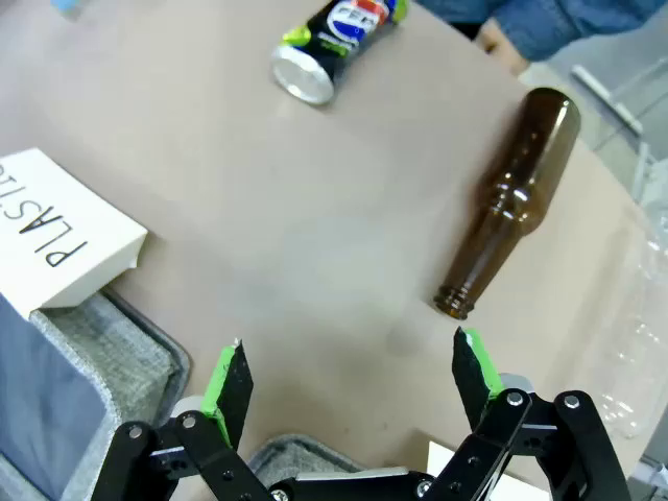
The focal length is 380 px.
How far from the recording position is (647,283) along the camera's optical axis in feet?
0.931

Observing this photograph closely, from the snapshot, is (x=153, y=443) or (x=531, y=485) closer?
(x=153, y=443)

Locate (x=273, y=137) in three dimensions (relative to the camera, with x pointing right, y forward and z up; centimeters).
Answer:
(-4.4, 24.5, 8.1)

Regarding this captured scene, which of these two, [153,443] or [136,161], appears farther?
[136,161]

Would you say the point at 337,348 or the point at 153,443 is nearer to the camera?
the point at 153,443

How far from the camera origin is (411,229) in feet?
0.828

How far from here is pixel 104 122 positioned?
0.753 ft

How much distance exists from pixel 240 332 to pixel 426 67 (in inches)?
9.43

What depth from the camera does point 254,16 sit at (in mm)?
253

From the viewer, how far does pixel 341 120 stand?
0.830 ft

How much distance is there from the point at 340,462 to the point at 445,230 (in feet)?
0.573

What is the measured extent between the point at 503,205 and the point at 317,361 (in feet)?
0.534

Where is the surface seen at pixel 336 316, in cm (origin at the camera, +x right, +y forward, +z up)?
(-0.1, 24.0, -3.8)

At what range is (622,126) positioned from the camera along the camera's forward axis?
114.1 centimetres

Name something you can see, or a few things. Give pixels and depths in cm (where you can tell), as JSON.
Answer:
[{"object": "dark blue-black Pepsi can", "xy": [334, 43], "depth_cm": 23.6}, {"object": "brown glass bottle", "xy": [511, 199]}]

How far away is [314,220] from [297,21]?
165 millimetres

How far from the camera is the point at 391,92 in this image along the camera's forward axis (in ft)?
0.856

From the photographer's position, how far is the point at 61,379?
208mm
